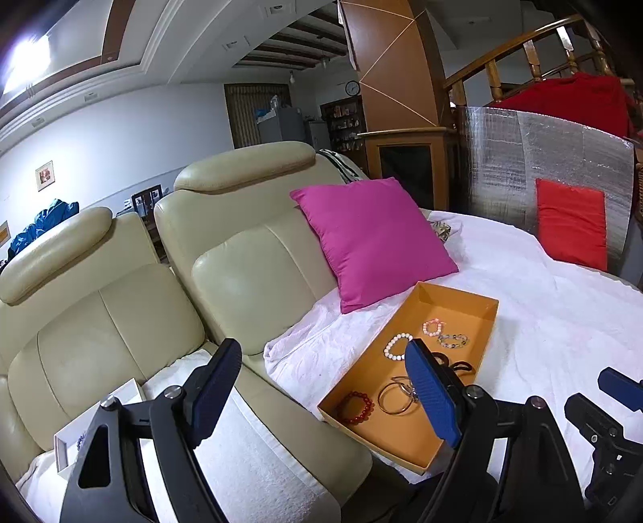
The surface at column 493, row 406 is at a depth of 0.061 m.
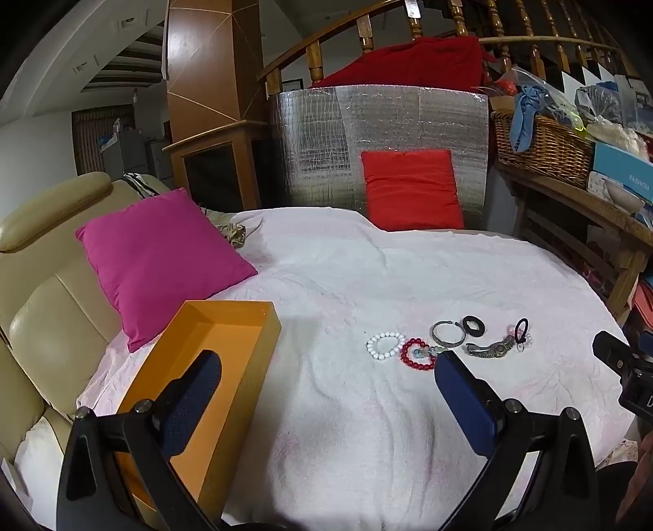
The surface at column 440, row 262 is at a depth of 0.610 m.
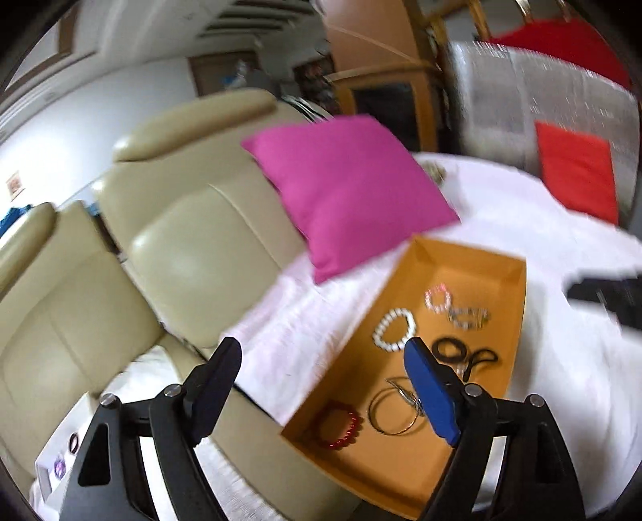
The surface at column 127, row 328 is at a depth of 0.420 m.
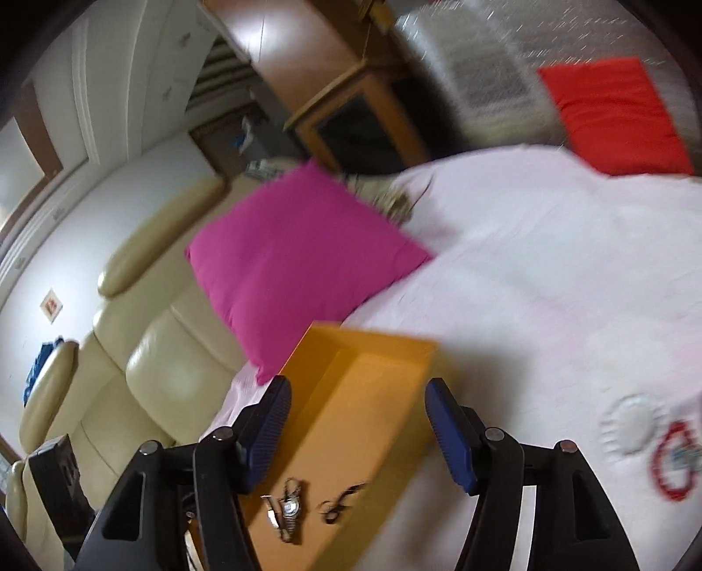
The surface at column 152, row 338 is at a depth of 0.475 m.
